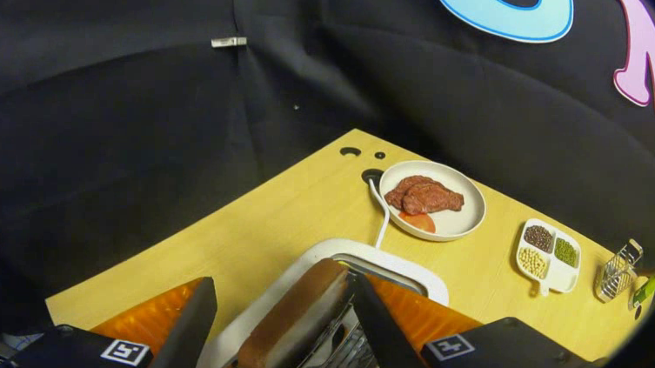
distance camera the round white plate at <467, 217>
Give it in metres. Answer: ~0.473 m
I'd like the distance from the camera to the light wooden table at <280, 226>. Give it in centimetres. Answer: ~43.0 cm
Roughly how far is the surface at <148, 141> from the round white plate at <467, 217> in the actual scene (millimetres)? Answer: ~759 mm
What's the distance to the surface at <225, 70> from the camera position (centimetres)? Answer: ~71.7 cm
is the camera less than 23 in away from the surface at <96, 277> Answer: yes
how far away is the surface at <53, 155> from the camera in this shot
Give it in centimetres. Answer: ~42.4 cm
